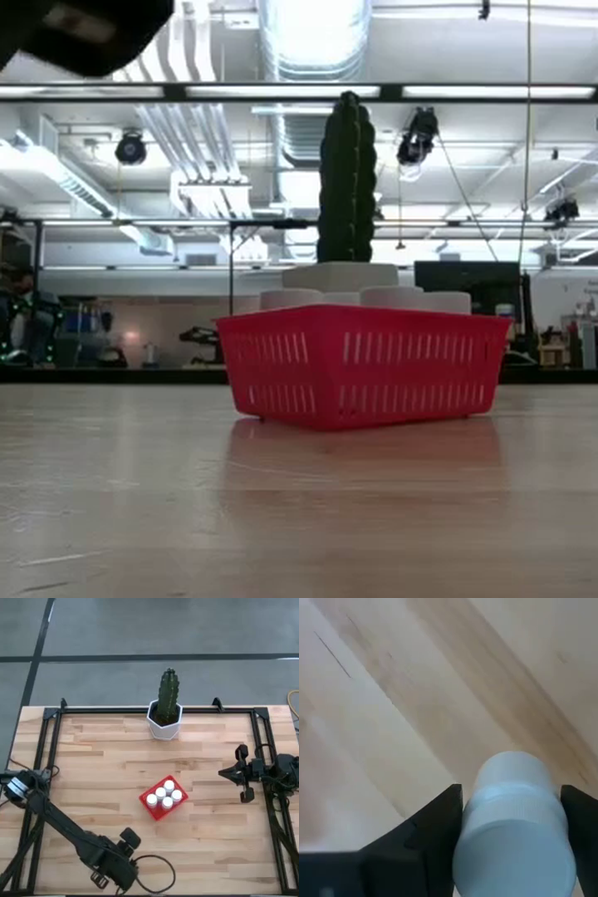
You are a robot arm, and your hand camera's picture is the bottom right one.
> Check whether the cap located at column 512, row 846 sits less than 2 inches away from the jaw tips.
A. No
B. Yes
B. Yes
